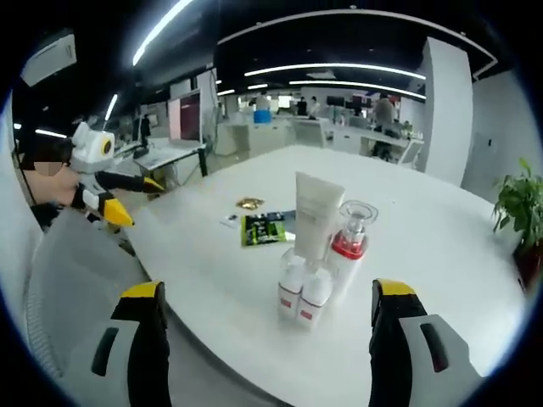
Operator: What distance is the spot at column 344, row 97 from the camera at? Answer in a sentence.
Robot: The camera is separated from the spot at column 344, row 97 by 3.97 m.
Operator: How far is the spot at column 366, row 82 from where the picture was taken? Answer in a sentence.
Robot: Looking through the camera, the spot at column 366, row 82 is about 3.35 m away.
Operator: Which one is closer to the lens, the spot at column 264, row 345 or the spot at column 327, row 109, in this image? Answer in a sentence.
Robot: Of the spot at column 264, row 345 and the spot at column 327, row 109, the camera is closer to the spot at column 264, row 345.
